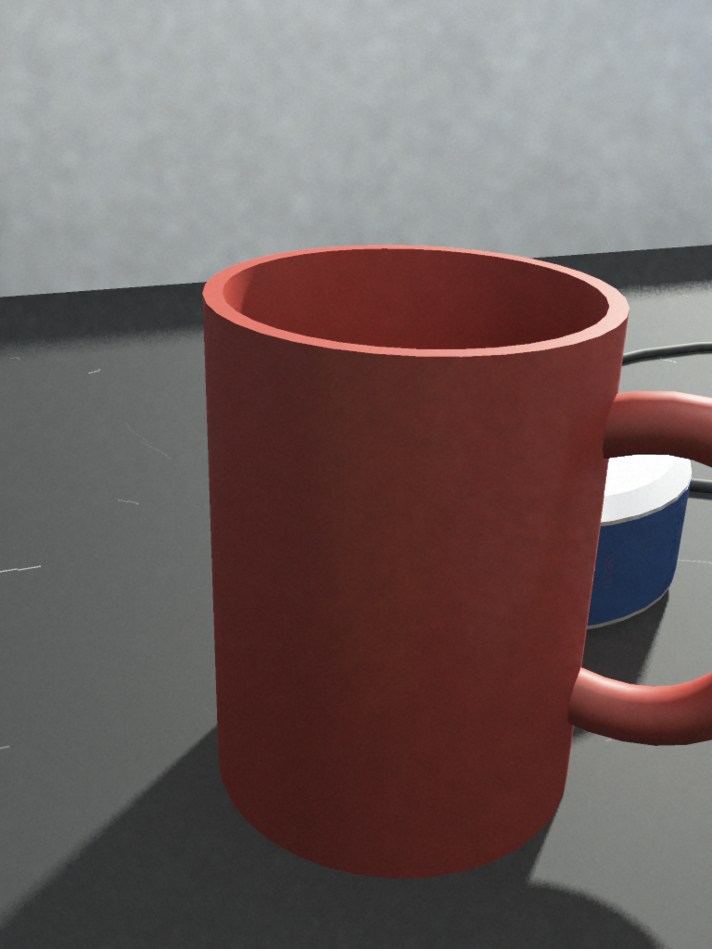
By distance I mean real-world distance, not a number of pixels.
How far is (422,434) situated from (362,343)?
0.063 m

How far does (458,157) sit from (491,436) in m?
0.441

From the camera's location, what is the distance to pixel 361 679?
16.3 cm

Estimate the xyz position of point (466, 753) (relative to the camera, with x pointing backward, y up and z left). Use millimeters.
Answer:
(-169, -44, -17)

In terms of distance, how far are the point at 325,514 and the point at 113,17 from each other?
1.278ft

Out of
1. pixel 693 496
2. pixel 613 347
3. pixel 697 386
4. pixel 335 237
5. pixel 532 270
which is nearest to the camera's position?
pixel 613 347

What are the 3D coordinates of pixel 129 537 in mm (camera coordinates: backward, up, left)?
(-285, -17, 60)

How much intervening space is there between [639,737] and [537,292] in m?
0.079

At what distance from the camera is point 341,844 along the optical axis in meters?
0.177

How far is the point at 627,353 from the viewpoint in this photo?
0.429 meters

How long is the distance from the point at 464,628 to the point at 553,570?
0.054ft

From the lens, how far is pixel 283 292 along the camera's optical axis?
0.631ft

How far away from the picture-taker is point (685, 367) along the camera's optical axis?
42.7 centimetres

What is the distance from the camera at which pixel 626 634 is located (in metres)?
0.248

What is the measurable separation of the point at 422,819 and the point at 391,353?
0.078 metres

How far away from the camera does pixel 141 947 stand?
164 mm

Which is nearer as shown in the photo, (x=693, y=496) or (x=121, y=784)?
(x=121, y=784)

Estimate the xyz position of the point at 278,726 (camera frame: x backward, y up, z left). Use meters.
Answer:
(-0.174, -0.041, 0.012)

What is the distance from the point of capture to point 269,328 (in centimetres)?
15.0

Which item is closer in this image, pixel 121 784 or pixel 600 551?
pixel 121 784

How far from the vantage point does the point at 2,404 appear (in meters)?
0.371

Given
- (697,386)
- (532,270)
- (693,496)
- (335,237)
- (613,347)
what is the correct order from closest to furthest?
(613,347)
(532,270)
(693,496)
(697,386)
(335,237)
